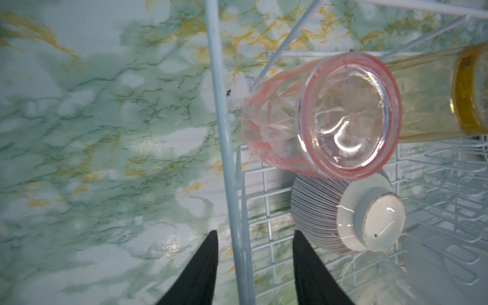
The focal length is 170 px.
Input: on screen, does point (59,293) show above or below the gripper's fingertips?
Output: Below.
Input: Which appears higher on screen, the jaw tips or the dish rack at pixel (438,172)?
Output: The dish rack at pixel (438,172).
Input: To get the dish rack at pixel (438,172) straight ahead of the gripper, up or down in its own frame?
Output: Down.
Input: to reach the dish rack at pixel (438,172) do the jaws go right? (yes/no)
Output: Yes.
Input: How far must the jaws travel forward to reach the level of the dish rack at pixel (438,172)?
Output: 0.182 metres forward.
